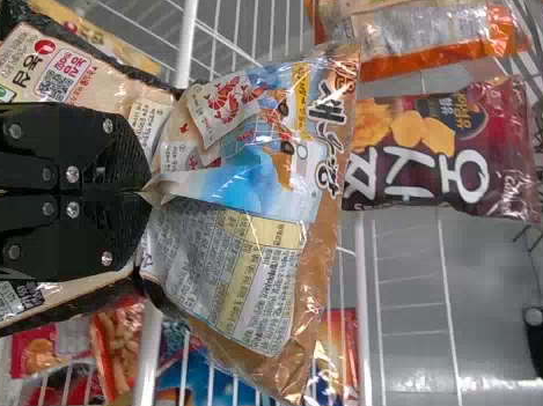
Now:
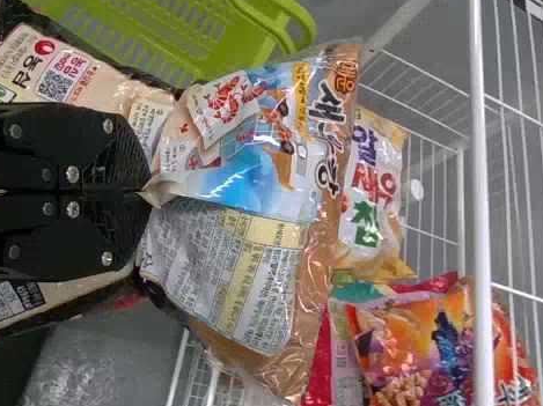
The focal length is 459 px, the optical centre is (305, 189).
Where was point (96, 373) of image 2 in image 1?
out of view
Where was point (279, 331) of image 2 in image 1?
moved
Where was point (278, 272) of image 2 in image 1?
moved
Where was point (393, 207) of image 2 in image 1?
hidden
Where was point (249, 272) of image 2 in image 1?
moved
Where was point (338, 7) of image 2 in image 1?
out of view
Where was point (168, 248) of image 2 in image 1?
moved
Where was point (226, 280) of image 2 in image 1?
moved
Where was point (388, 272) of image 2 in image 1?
hidden
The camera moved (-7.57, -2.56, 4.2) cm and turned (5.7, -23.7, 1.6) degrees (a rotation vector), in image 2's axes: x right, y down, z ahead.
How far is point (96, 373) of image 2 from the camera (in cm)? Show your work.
Same point in image 1: out of view, so can't triangulate
Depth by eye ~ 99.8 cm
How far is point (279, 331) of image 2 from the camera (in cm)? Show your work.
Same point in image 1: it moved, so can't triangulate
Depth by eye ~ 16.2 cm
